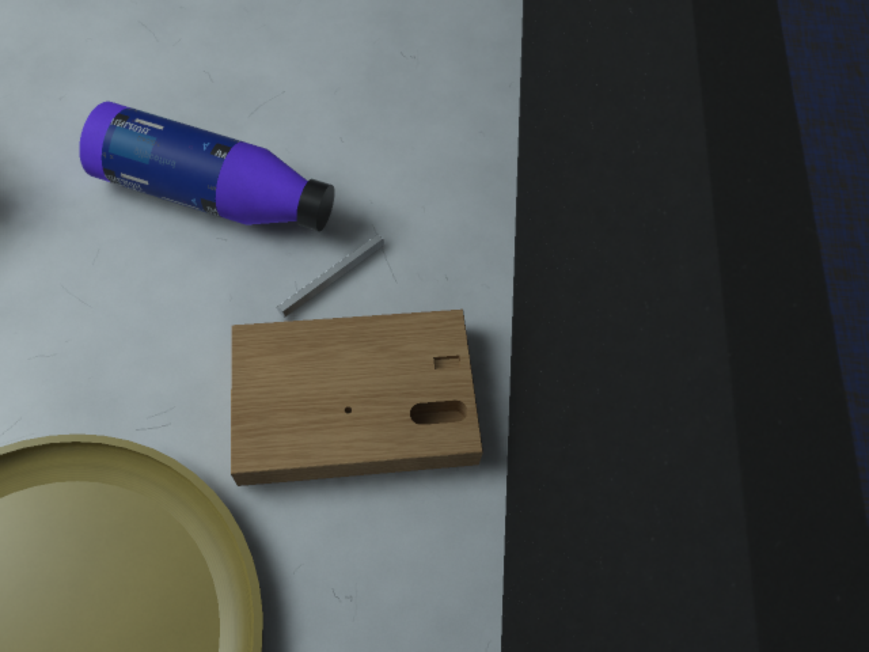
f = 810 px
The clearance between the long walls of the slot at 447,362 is 0.3 inches.
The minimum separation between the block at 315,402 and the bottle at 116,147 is 2.5 inches.
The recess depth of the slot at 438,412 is 0.6 inches.
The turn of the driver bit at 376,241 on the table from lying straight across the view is 43 deg.
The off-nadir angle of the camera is 27 deg.
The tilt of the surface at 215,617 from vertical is 87 deg.
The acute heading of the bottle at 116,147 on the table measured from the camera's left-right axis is 18 deg.
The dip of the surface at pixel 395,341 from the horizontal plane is 0 deg.
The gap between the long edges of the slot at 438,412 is 0.5 inches.
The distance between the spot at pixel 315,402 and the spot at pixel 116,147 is 7.9 inches.
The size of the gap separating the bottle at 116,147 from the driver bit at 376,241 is 0.9 inches.
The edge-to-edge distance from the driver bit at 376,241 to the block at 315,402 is 0.5 inches.
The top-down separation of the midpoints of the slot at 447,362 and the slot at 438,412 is 1.2 inches.
